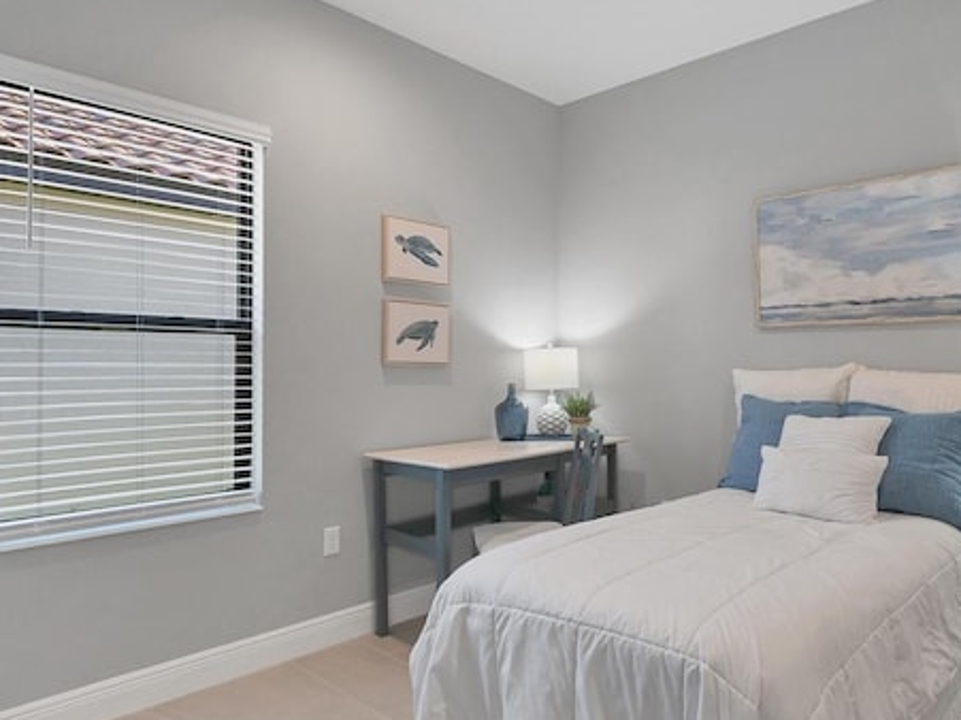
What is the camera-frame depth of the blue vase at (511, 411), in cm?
363.5
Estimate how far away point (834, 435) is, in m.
2.566
